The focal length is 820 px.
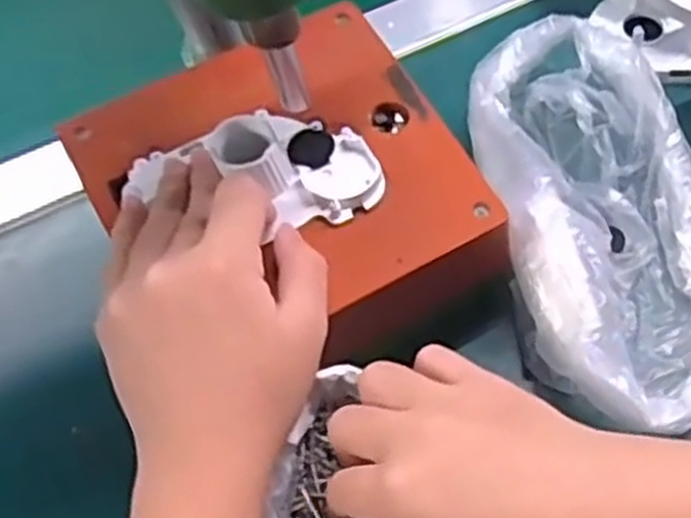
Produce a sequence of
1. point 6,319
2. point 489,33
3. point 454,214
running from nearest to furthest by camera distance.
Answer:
point 454,214, point 6,319, point 489,33

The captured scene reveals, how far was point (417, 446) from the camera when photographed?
0.280 m

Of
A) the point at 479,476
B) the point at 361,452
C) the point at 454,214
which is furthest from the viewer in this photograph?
the point at 454,214

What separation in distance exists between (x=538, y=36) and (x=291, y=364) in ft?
0.772

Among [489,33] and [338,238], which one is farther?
[489,33]

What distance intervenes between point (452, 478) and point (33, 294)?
0.279 m

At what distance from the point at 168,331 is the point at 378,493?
0.095 meters

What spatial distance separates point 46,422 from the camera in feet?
1.461

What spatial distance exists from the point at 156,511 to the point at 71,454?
151 millimetres

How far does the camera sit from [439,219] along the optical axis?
0.367 metres

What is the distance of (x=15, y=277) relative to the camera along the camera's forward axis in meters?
0.476

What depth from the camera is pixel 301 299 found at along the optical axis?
33.1cm

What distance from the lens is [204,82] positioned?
434 millimetres

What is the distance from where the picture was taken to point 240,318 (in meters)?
0.316

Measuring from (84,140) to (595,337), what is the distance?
0.245m

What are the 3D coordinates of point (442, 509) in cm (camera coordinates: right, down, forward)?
(3.2, 8.3, 26.7)

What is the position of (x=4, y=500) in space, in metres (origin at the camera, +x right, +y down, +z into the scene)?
(-0.153, 0.115, 0.428)

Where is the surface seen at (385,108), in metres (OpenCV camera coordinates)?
(0.021, -0.070, 0.403)

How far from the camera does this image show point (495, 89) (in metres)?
0.440

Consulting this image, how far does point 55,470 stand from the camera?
0.437 meters

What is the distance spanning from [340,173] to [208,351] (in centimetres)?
10.8

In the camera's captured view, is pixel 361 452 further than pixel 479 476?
Yes

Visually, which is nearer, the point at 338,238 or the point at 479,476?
the point at 479,476
